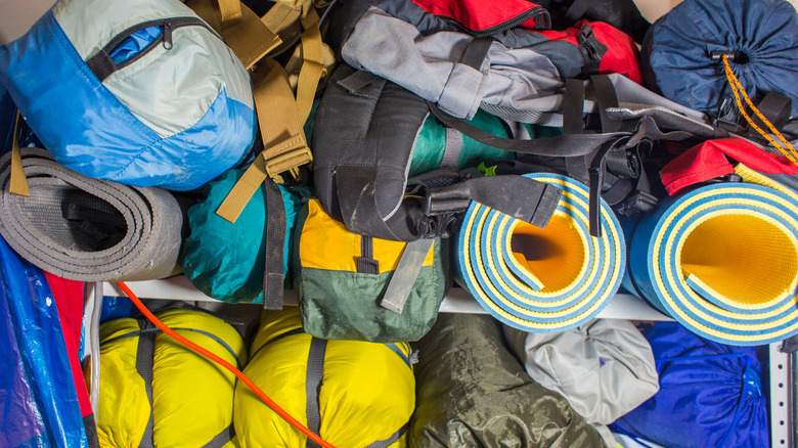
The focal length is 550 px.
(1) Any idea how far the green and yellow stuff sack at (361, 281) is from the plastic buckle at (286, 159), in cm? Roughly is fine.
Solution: I get 16 cm.
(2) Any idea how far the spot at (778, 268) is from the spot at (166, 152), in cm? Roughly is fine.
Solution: I get 65 cm.
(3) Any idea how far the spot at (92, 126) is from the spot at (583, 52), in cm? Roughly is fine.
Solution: I get 53 cm.
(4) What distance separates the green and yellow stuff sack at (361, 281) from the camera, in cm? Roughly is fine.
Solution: Around 62 cm.
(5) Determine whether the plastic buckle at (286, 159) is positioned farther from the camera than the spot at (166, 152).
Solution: Yep.
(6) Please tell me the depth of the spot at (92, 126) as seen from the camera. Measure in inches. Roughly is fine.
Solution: That's 19 in.
